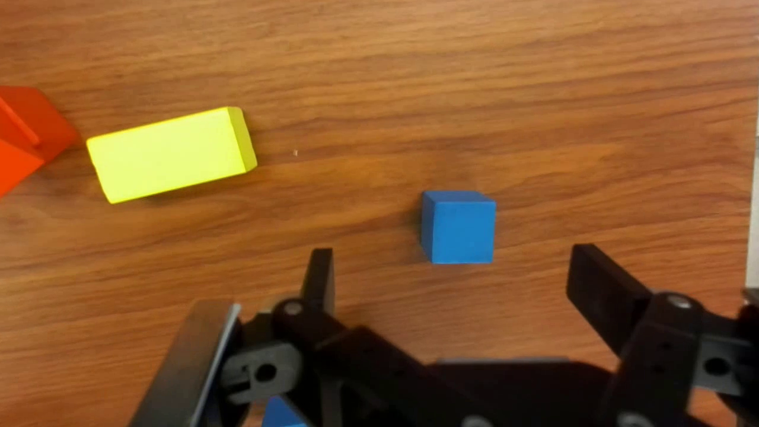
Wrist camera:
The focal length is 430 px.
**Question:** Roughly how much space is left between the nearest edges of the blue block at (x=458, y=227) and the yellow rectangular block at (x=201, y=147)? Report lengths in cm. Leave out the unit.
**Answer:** 7.9

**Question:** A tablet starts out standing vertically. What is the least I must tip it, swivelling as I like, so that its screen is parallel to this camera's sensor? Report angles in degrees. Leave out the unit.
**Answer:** 76

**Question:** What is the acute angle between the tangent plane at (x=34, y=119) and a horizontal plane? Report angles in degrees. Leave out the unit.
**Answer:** 88

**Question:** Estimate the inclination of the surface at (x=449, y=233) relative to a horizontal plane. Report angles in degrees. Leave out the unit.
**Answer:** 2

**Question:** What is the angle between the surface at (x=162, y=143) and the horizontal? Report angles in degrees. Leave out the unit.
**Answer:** 1

